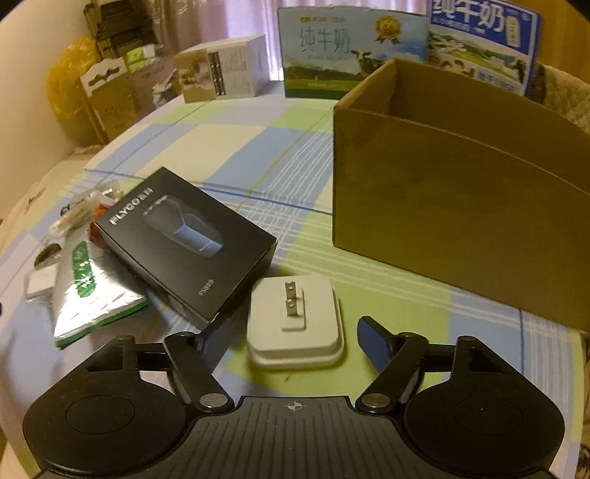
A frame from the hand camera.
Q1. I want to know how far pixel <222, 365> is from the camera. Give it in cm.
A1. ~17.9cm

Q2. Tell me the distance from the camera to pixel <311, 383>. Give it in cm.
A2. ~16.8cm

Q3. How much more distant than pixel <381, 179> is pixel <396, 84>, in cm?
A3. ~10.8cm

Q4. I need to know: is pixel <291, 19> nearer the camera than pixel <404, 114> is?
A4. No

